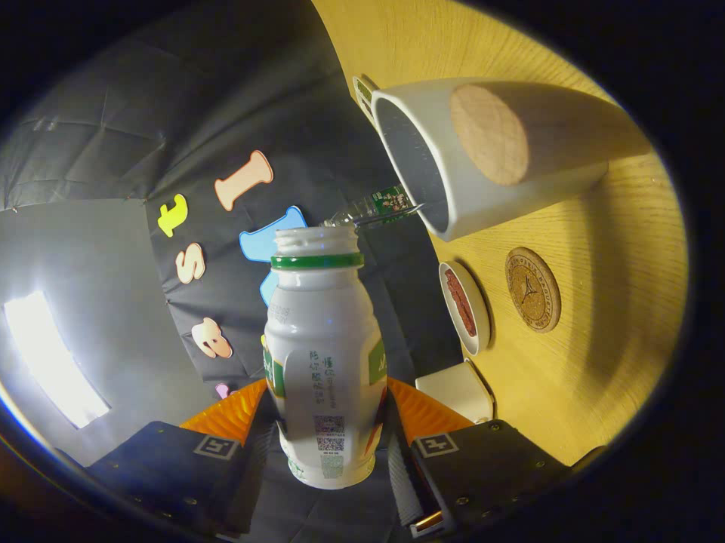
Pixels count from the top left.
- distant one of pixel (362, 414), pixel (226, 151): pixel (226, 151)
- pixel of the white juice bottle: (322, 339)
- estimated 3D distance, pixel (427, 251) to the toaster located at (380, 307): not in view
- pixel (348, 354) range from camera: 9 centimeters
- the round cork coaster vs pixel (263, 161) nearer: the round cork coaster
